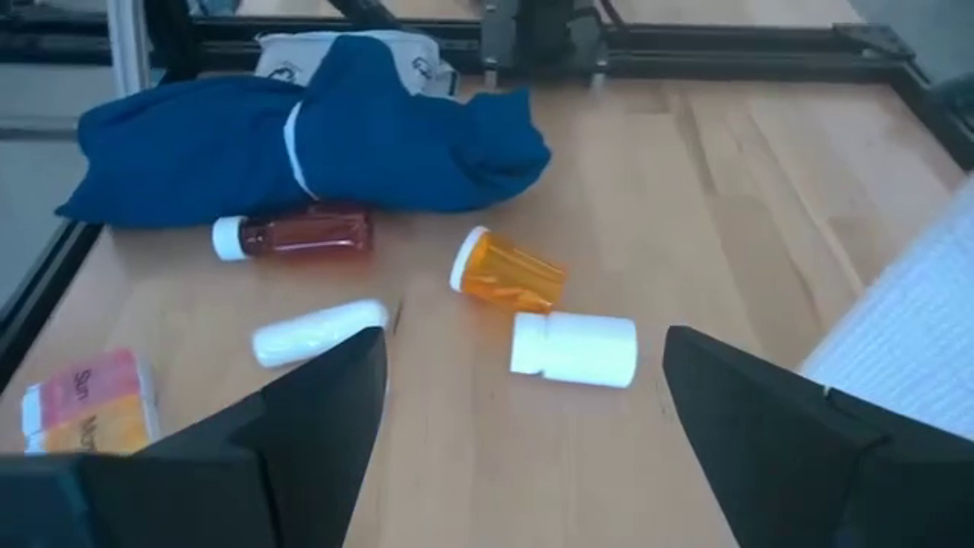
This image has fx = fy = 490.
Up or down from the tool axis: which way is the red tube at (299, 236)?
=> Go down.
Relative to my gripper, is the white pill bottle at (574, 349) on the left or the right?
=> Pretty sure it's right.
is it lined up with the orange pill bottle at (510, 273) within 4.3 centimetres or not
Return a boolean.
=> False
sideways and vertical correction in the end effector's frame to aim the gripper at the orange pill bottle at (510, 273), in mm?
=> It's 4 millimetres right and 57 millimetres down.
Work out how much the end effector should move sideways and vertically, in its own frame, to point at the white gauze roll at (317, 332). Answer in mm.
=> Move 114 millimetres left and 82 millimetres down.
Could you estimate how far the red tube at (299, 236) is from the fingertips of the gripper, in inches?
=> I'd put it at 10.7 inches.
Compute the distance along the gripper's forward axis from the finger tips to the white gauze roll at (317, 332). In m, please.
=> 0.169 metres.
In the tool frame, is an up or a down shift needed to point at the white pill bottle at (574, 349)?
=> Move the gripper down.
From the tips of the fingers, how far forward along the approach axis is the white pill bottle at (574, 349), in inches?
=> 6.2 inches or so.
